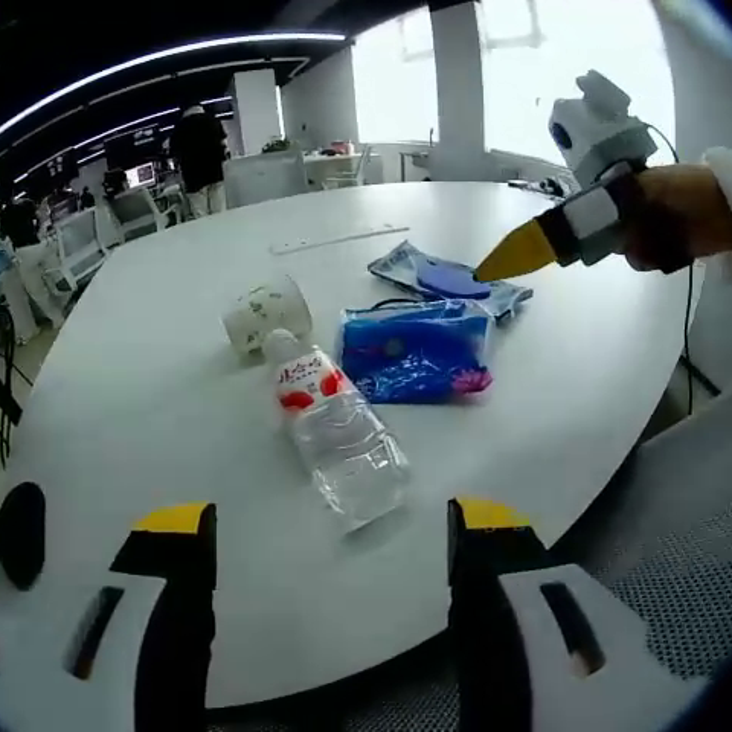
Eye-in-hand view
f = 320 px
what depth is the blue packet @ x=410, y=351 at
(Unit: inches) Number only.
10.8
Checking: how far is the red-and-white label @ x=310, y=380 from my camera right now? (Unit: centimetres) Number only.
21.2
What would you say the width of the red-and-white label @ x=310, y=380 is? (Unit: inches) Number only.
1.7
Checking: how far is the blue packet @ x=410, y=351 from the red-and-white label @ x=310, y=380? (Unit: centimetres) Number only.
10.7
